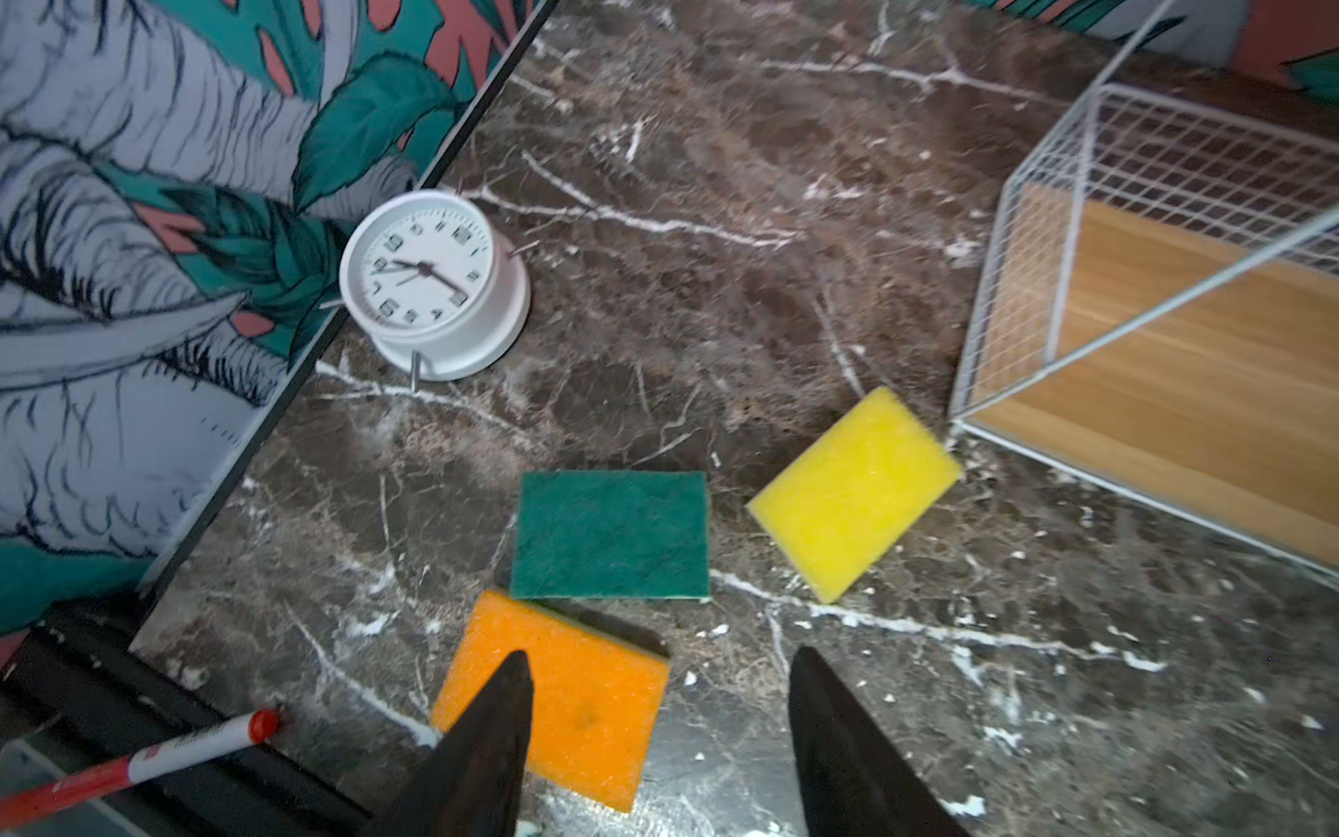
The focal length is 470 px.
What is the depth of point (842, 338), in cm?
33.4
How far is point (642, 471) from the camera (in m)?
0.291
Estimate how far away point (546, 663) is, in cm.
26.1
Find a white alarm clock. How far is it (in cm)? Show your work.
Pixel: (434, 284)
Endpoints: (367, 336), (500, 235)
Span in the image = √((500 - 367)² + (336 - 235)²) = 167 px
Physical span ≈ 10.1 cm
Distance from the camera = focal length × physical span / span in the image = 470 × 10.1 / 167 = 28.4 cm
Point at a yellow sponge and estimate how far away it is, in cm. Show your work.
Pixel: (856, 493)
Endpoints: (786, 557), (926, 428)
Span in the image = √((926 - 786)² + (557 - 428)²) = 190 px
Physical span ≈ 11.7 cm
Distance from the camera = focal length × physical span / span in the image = 470 × 11.7 / 190 = 28.9 cm
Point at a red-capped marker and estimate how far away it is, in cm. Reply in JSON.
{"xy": [144, 768], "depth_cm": 25.7}
